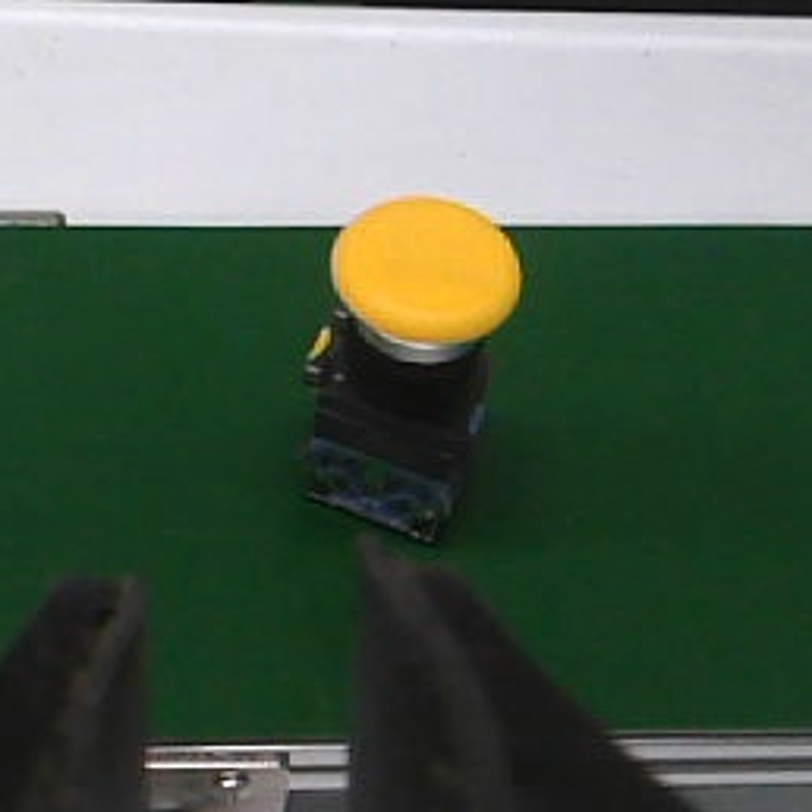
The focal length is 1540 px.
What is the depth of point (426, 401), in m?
0.327
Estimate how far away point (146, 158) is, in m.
0.535
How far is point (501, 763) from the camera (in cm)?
8.3
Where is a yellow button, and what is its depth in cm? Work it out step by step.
Pixel: (423, 272)
Endpoints: (332, 270), (520, 270)
Size in pixels = 520 − 332 = 188 px
Physical size ≈ 3.8 cm
Distance from the camera = focal length × physical size ÷ size in pixels = 1540 × 3.8 ÷ 188 = 31.1 cm
